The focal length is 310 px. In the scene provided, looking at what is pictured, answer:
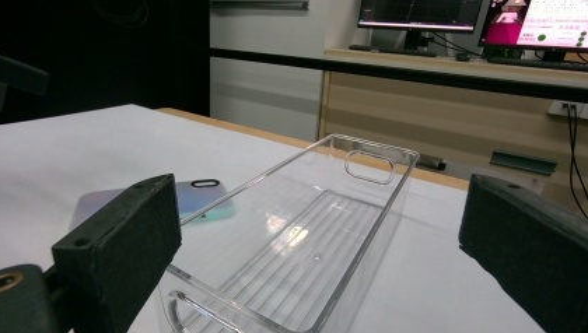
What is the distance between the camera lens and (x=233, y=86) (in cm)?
177.5

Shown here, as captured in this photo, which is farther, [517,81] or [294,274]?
[517,81]

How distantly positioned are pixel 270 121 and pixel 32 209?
1468 mm

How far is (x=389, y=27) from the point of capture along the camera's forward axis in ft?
5.29

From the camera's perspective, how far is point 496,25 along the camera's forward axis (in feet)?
4.59

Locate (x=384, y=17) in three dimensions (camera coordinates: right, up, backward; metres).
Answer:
(0.479, 0.792, -1.607)

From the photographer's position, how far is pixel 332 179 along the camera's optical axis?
362 mm

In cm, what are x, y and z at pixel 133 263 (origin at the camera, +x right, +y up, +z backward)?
(-3.7, -2.2, -7.0)

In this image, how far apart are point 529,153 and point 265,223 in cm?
131.3

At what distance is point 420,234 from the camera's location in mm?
302

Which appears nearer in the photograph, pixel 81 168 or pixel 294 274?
pixel 294 274

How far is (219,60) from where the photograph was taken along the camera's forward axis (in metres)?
1.77

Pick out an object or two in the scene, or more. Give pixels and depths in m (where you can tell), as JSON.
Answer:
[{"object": "phone", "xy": [207, 202]}, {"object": "tray", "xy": [311, 244], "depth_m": 0.276}, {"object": "cabinet", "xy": [445, 116], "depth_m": 1.289}]

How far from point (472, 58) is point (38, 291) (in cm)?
168.4

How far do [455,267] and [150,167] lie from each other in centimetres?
37.0

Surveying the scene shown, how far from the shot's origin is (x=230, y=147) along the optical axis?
49.5 cm

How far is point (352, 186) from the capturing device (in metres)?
0.35

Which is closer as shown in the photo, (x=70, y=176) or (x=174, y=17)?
(x=70, y=176)
